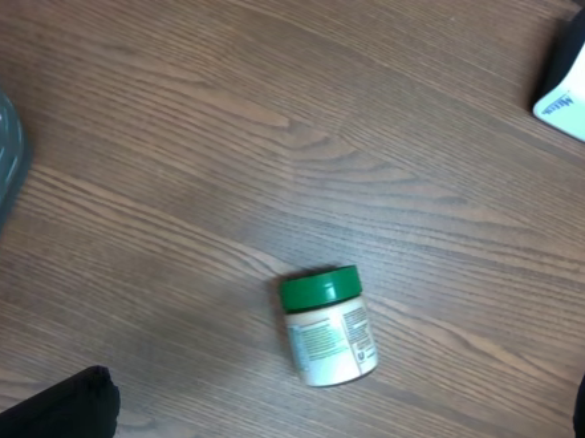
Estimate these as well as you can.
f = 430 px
<question>Would a 1 centimetre slot accommodate the green lid widthwise? Return a boolean.</question>
<answer>False</answer>
<question>Estimate the physical length of the green lid from the picture. (in cm) A rough figure will do. Number only.</question>
<answer>6</answer>
